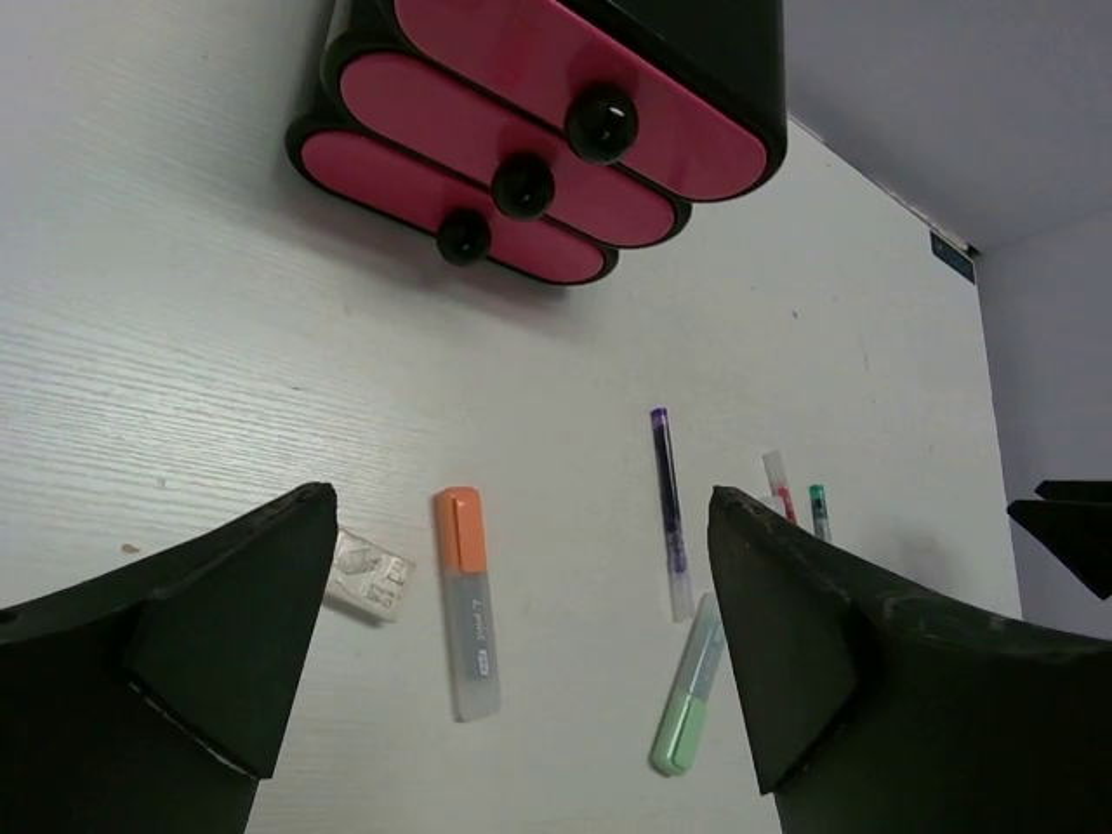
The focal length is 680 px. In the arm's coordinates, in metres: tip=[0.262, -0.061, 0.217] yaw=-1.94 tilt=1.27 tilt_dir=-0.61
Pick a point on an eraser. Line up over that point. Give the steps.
Eraser: at (369, 575)
Where the gripper would land: (261, 568)
Error right in the picture ~ 0.046 m
Error up in the picture ~ -0.002 m
Picture right, in the arm's axes = (cos(yaw), sin(yaw)) = (cos(-1.94), sin(-1.94)) = (-0.361, -0.933)
Picture up, in the arm's axes = (-sin(yaw), cos(yaw)) = (0.933, -0.361)
Move = error right * picture right + error up * picture up = 0.046 * (-0.361, -0.933) + (-0.002) * (0.933, -0.361) = (-0.018, -0.042) m
New position = tip + move = (0.262, -0.061) + (-0.018, -0.042) = (0.244, -0.103) m
Length of the move = sqrt((-0.018)**2 + (-0.042)**2) = 0.046 m
Lined up before moving (within 0.02 m)? 0.046 >= 0.02, so no
